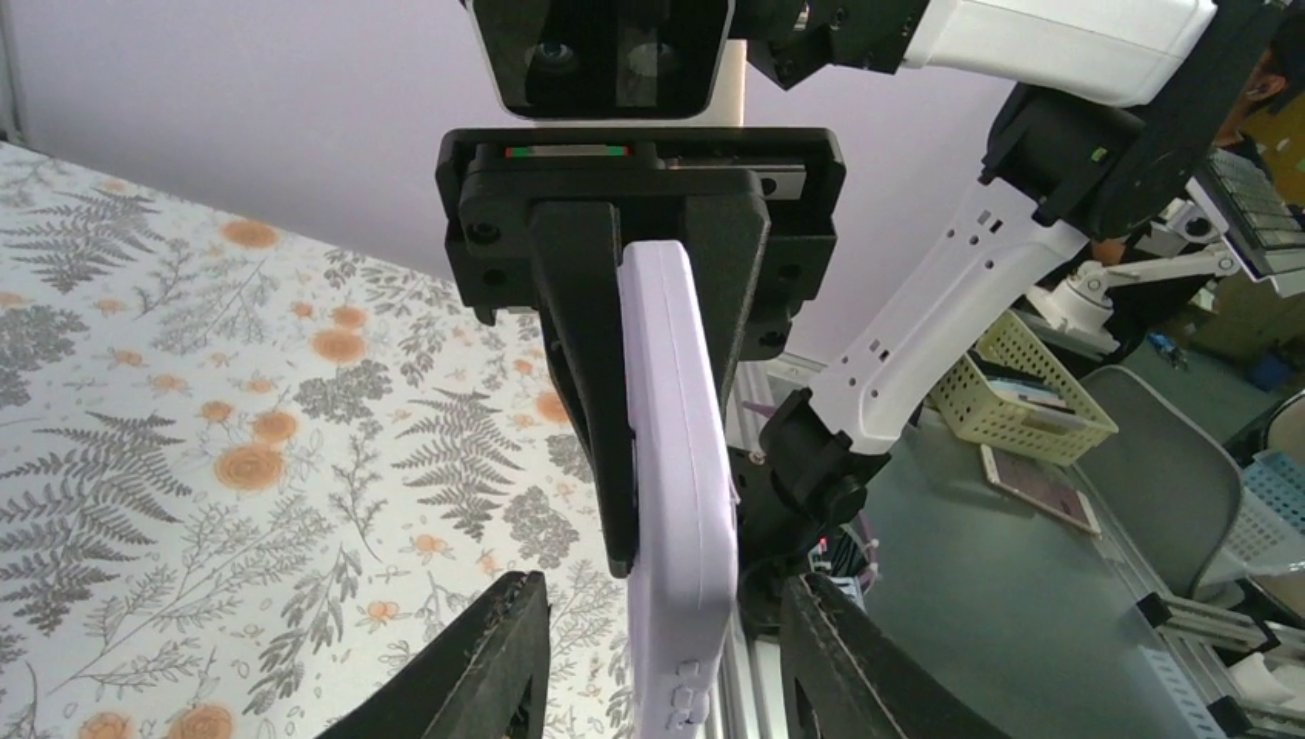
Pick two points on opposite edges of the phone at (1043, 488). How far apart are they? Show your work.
Physical size ~ 16.3 cm
Endpoints: (982, 457), (1093, 513)
Apparent size = sqrt((1093 - 982)**2 + (513 - 457)**2) = 124 px
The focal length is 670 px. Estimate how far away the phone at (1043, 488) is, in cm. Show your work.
Distance = focal length * physical size / apparent size = 670 * 16.3 / 124 = 88.1 cm
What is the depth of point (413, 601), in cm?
42.4
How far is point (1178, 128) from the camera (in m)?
0.332
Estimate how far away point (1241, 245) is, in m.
0.601
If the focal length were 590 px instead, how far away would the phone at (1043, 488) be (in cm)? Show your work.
Distance = focal length * physical size / apparent size = 590 * 16.3 / 124 = 77.6 cm
